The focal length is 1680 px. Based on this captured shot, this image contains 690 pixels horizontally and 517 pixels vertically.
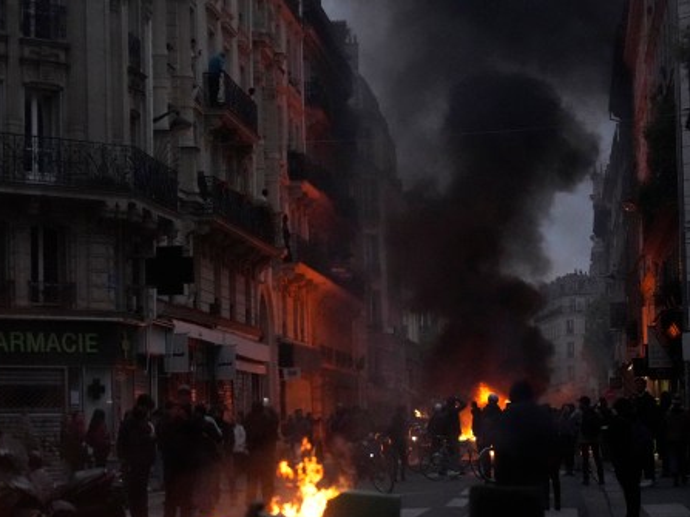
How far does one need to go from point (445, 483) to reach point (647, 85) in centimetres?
3673

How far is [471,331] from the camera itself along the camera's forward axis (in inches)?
2537

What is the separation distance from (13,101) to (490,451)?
45.3 ft

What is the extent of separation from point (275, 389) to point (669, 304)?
47.7ft

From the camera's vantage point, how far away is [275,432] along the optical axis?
23.5 metres

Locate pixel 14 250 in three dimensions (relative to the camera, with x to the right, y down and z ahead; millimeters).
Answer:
(-7247, -173, 36621)

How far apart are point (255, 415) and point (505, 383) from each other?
4335 centimetres

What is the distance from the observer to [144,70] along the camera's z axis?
40957mm

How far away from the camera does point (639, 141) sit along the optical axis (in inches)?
2825

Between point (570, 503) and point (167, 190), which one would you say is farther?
point (167, 190)

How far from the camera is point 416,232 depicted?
59.7 meters

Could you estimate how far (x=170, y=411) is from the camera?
19.9 meters

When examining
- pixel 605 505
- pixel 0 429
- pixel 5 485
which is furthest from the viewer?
pixel 0 429

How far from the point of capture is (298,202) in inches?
2425

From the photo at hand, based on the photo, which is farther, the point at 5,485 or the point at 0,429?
the point at 0,429

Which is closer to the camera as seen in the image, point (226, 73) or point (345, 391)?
point (226, 73)

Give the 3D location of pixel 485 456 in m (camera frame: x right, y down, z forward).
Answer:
(2.53, 3.56, 30.56)

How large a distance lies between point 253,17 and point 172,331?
17971 millimetres

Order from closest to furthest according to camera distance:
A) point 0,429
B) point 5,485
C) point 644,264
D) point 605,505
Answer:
1. point 5,485
2. point 605,505
3. point 0,429
4. point 644,264

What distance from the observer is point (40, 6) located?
3752 cm

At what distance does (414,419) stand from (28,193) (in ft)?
67.9

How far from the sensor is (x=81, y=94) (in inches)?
1491

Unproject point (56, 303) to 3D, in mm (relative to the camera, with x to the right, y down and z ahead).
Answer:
(-6434, 997, 37255)
